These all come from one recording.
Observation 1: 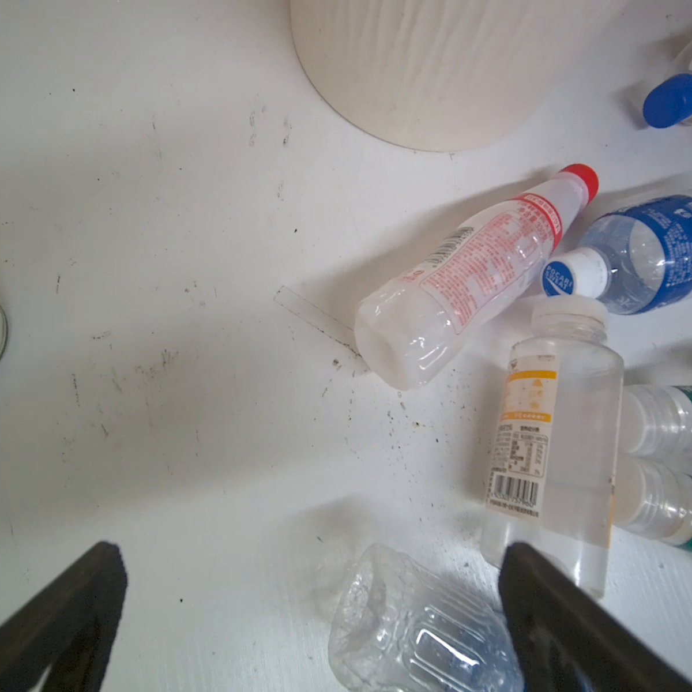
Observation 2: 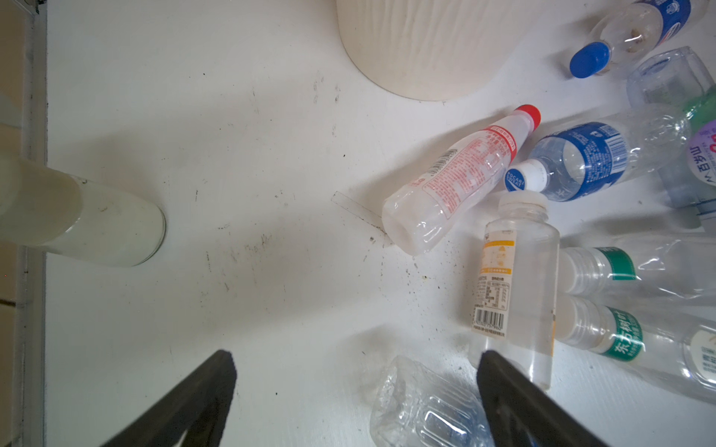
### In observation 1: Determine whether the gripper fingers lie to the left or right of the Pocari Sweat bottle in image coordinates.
left

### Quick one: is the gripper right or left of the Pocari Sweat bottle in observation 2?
left

